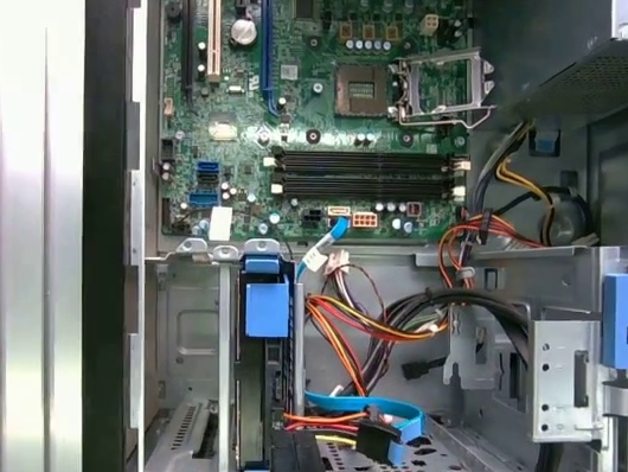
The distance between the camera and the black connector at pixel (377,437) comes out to 0.185 m.
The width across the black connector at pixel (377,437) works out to 0.014 m.
